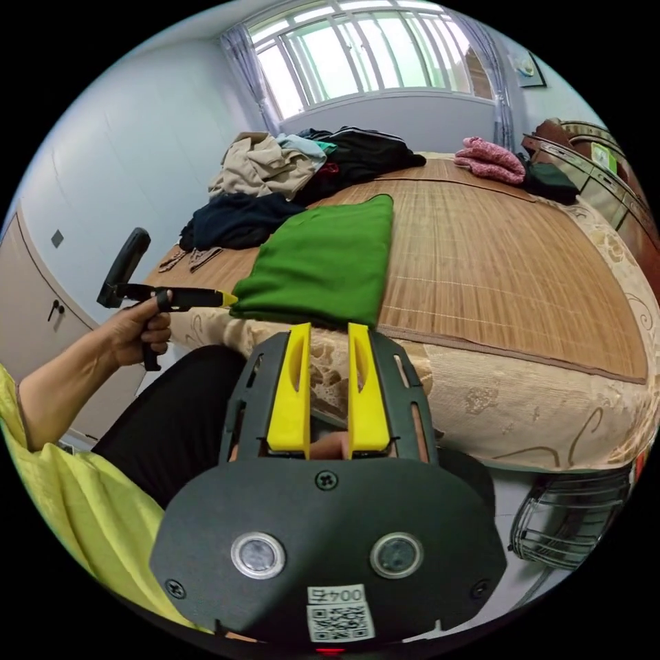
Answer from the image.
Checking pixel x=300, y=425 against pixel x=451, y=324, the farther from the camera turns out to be pixel x=451, y=324.
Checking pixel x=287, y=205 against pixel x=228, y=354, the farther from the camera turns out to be pixel x=287, y=205.
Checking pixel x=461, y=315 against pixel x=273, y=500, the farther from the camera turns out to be pixel x=461, y=315.
